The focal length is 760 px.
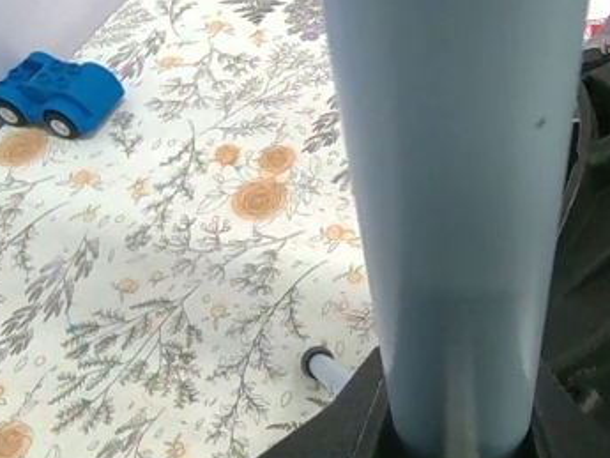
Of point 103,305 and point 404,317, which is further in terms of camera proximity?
point 103,305

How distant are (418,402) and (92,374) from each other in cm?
44.0

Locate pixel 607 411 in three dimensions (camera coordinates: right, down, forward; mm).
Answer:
(65, 40, 155)

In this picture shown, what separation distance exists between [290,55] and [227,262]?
222 millimetres

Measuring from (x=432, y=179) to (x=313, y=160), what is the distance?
526mm

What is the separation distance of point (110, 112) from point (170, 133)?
0.06 m

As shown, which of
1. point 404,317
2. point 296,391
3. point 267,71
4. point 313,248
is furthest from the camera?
point 267,71

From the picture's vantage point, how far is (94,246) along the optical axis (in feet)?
1.86

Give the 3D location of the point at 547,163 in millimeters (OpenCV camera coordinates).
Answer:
(20, -6, 62)

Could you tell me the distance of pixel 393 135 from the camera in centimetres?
6.1

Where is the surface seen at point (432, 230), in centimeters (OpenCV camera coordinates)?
(1.1, 0.0, 6.7)

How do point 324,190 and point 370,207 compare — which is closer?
point 370,207

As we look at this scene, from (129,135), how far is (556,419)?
0.57 meters

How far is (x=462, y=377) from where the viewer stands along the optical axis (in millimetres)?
81

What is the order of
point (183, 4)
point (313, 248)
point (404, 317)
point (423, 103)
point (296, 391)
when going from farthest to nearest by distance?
1. point (183, 4)
2. point (313, 248)
3. point (296, 391)
4. point (404, 317)
5. point (423, 103)

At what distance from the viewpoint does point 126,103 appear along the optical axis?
0.66 metres

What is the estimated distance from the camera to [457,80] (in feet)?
0.18

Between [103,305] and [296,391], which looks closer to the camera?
[296,391]

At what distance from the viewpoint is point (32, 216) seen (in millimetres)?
596

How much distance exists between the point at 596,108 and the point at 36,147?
52.3 cm

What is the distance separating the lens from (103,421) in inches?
18.70

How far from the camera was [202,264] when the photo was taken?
54.0 cm

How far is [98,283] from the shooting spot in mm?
544
